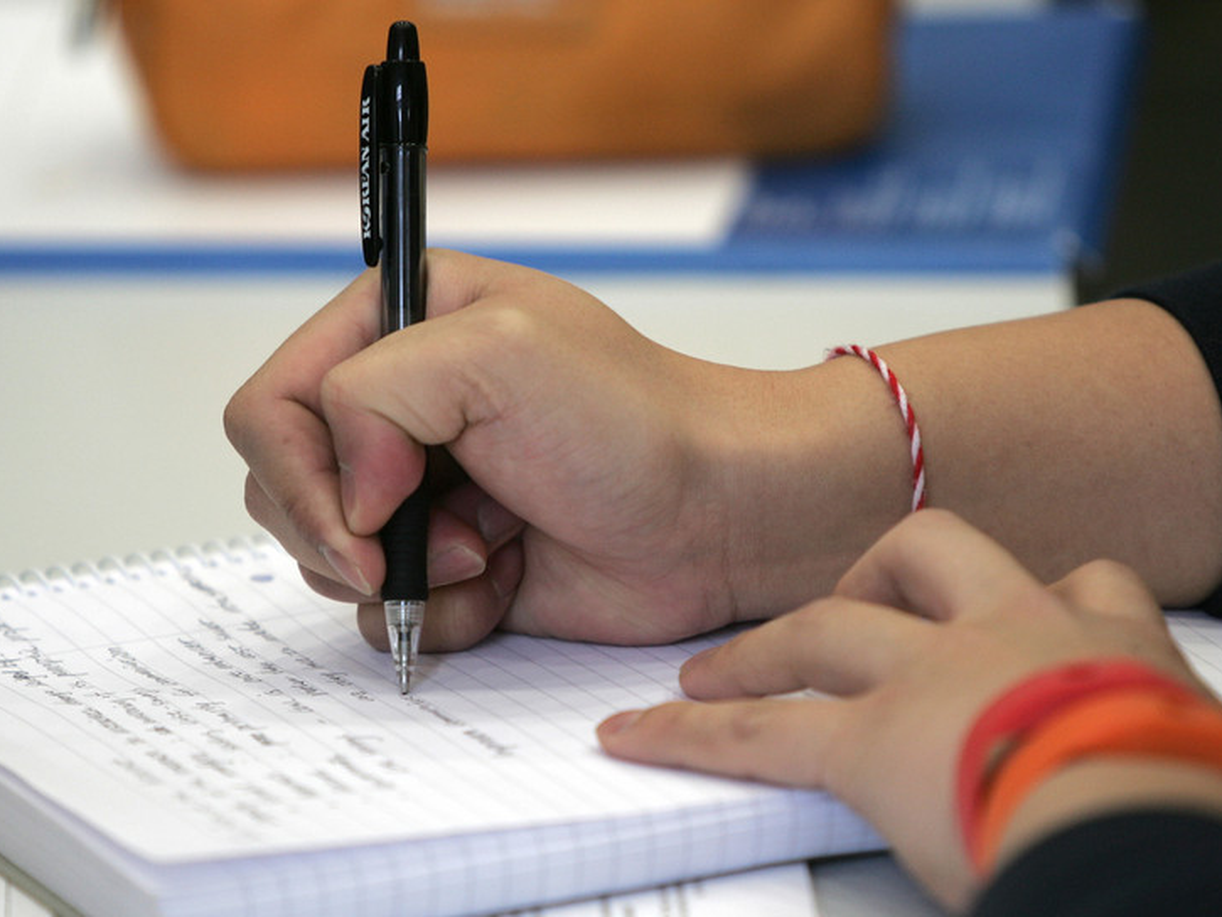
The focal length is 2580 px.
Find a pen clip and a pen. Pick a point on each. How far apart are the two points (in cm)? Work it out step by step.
Pen clip: at (369, 166), depth ≈ 53.7 cm
Pen: at (396, 294), depth ≈ 53.5 cm
Difference across the image ≈ 2.7 cm
Depth difference = 53.7 - 53.5 = 0.2 cm
Distance = √(difference across the image² + depth difference²) = √(2.7² + 0.2²) = 2.7 cm
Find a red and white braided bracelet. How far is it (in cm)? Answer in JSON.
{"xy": [904, 415], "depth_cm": 55.9}
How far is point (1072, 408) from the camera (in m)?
0.565
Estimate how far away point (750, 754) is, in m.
0.471
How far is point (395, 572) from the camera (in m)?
0.519
